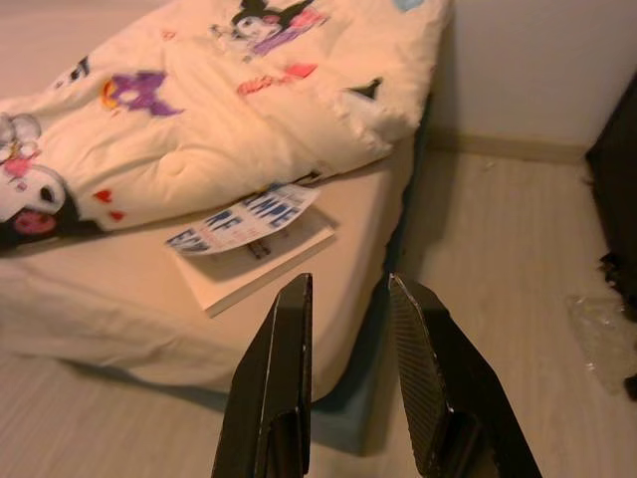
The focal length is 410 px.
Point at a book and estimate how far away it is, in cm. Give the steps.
Pixel: (220, 279)
Endpoints: (189, 286), (315, 211)
Size in the image = √((315 − 189)² + (286 − 211)²) = 147 px
Actual size ≈ 20.0 cm
Depth = focal length × actual size ÷ size in the image = 410 × 20.0 ÷ 147 = 55.8 cm
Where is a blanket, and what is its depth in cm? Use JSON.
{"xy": [217, 100], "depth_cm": 60.2}
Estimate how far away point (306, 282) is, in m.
0.103
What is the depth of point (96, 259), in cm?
56.8
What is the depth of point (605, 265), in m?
0.922
